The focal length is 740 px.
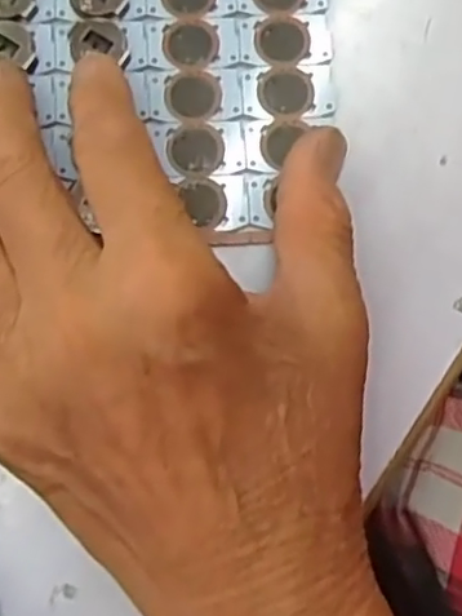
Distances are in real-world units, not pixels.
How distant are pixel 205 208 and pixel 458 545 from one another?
0.452 ft

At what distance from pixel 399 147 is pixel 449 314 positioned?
55 millimetres

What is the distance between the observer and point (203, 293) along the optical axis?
16.9cm

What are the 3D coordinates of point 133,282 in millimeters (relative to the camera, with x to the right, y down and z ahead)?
(-22, -6, 169)

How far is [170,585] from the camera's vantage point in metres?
0.186

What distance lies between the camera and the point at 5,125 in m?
0.192

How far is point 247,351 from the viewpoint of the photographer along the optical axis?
177 millimetres

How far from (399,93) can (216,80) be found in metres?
0.060

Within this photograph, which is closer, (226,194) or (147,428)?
(147,428)

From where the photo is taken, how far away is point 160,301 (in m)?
0.166

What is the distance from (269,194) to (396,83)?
5.7cm

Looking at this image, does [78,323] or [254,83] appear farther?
[254,83]

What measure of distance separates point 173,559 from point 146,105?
136 millimetres

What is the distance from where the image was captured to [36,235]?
0.592ft

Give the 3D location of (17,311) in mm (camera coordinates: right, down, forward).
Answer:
(-53, 1, 183)

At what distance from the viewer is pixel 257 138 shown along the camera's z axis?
0.767ft

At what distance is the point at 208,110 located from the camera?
0.768ft

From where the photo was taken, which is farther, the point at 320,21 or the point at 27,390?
the point at 320,21

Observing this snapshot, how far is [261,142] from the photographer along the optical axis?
0.234 metres

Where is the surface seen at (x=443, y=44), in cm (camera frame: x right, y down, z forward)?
(7.1, -8.8, 24.3)

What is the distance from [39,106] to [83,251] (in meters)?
0.078
